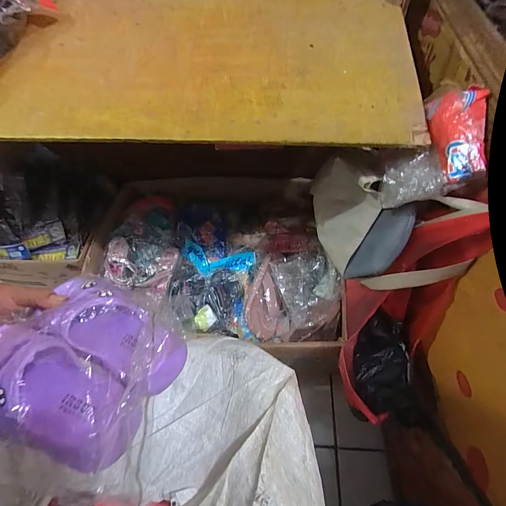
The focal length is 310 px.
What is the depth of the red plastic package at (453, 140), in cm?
37.2
